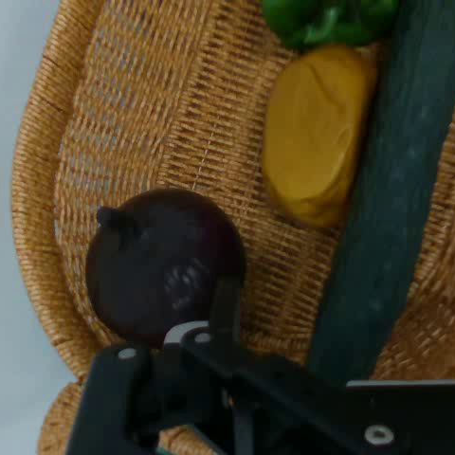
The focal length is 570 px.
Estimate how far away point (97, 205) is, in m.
0.33
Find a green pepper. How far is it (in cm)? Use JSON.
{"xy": [327, 19], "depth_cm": 27.2}
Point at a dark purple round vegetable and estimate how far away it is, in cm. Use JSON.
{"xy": [162, 264], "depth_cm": 26.6}
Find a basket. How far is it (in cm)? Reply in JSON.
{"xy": [127, 113], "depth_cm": 33.8}
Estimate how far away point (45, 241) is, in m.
0.30
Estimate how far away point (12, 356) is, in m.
0.37
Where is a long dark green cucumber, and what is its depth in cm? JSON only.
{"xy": [399, 190], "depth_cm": 24.1}
